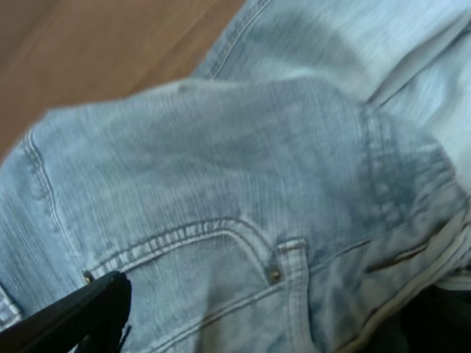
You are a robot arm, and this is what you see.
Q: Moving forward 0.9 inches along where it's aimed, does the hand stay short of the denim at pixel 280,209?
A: yep
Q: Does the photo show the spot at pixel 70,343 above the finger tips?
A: nope
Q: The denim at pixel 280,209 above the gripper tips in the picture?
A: yep
